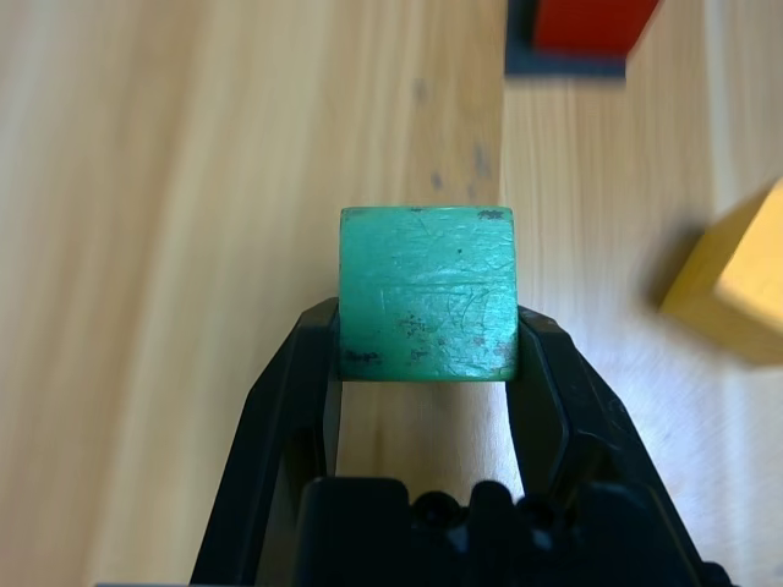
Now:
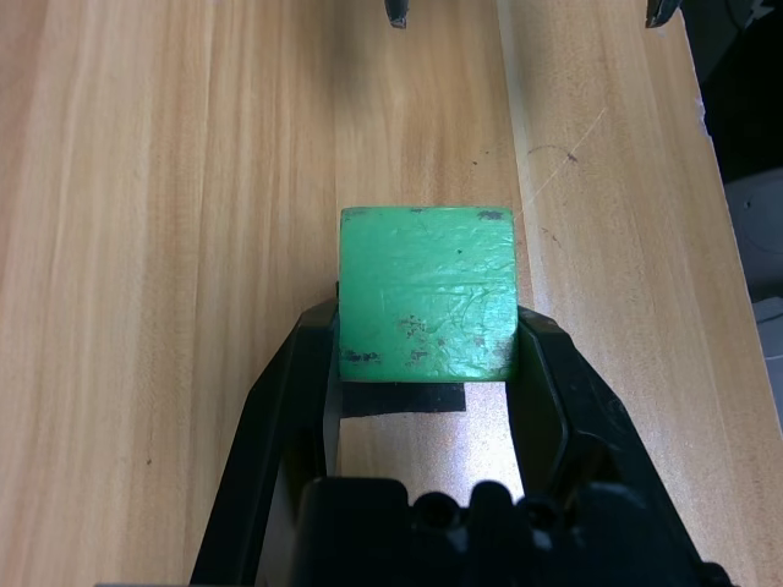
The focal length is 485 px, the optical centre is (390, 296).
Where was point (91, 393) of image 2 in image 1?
[285, 47]
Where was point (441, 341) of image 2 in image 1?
moved
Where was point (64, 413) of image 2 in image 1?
[263, 61]
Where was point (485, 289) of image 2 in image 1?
moved
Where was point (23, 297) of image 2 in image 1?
out of view
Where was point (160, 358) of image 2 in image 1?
[344, 25]
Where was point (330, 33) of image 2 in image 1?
out of view
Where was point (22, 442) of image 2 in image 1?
[229, 79]
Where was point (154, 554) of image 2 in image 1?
[331, 164]
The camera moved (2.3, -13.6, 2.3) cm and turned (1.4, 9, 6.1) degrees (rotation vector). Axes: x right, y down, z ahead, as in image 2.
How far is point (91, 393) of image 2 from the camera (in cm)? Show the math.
Match in image 1: (285, 47)
Lens distortion: small
With the camera's turn undone = (285, 47) rotated by (-1.4, -9, -6.1) degrees = (177, 66)
Parallax in y = 66 − 393 = -327 px
Pixels from centre = 66 − 296 = -230 px
Depth = (focal length × move down − pixels from centre × move ahead) / parallax = (485 × (-13.6) − (-230) × 2.3) / (-327) = (-6596 − (-529)) / (-327) = -6067 / (-327) = 18.6 cm
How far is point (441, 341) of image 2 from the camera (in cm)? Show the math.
Match in image 1: it moved, so can't triangulate
Depth by eye ≈ 10.5 cm
